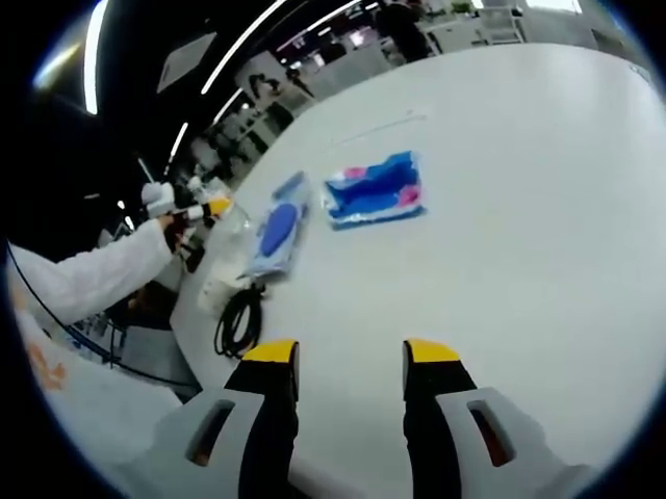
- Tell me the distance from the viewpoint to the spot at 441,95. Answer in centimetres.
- 35.8 centimetres
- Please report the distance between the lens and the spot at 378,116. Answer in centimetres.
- 44.1 centimetres
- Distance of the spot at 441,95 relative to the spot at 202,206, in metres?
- 0.550 metres
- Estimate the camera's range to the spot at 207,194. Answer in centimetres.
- 40.9 centimetres
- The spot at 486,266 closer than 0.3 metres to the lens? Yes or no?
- yes
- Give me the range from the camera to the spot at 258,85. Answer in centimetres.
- 271.3 centimetres
